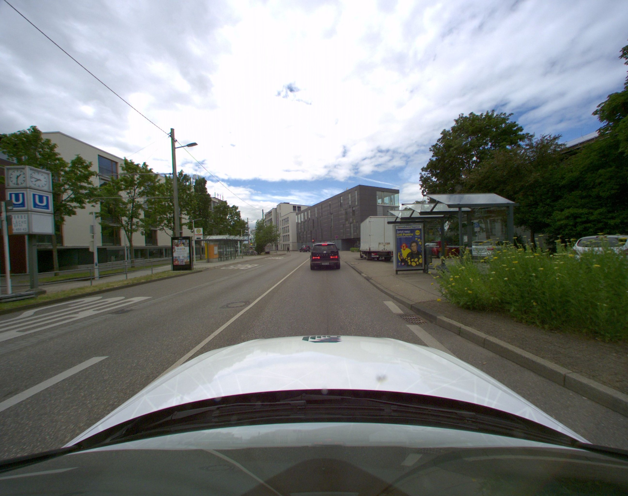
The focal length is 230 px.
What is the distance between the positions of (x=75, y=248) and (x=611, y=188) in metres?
39.5

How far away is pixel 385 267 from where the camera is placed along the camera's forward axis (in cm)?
1331

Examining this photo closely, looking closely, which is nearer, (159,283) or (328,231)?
(159,283)

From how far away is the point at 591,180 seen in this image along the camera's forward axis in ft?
38.8

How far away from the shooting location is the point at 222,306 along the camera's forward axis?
6.47 meters

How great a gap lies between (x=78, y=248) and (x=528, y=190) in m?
38.1

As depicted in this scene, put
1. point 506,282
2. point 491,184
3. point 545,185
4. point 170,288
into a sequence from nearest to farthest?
1. point 506,282
2. point 170,288
3. point 545,185
4. point 491,184

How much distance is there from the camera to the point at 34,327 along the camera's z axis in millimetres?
5285

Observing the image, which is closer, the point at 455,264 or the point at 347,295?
the point at 455,264

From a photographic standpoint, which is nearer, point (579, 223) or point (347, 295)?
point (347, 295)

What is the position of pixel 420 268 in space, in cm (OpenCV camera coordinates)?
(461, 99, 1060)

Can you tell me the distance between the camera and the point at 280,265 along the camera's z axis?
65.1ft

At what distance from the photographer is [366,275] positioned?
35.3 ft

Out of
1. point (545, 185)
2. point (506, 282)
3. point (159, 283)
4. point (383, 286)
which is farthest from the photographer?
point (545, 185)

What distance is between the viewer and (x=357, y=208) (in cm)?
4766

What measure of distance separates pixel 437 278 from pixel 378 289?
2671mm

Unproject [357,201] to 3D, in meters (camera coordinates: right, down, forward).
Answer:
(7.96, -9.09, 47.52)

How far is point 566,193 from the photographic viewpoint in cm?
1325

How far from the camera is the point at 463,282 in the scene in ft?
16.5

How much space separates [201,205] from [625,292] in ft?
128

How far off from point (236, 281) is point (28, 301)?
643 cm

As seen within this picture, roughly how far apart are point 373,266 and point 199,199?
30.3 meters

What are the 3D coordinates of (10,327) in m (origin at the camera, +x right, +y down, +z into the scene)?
(-6.99, 1.81, 5.33)
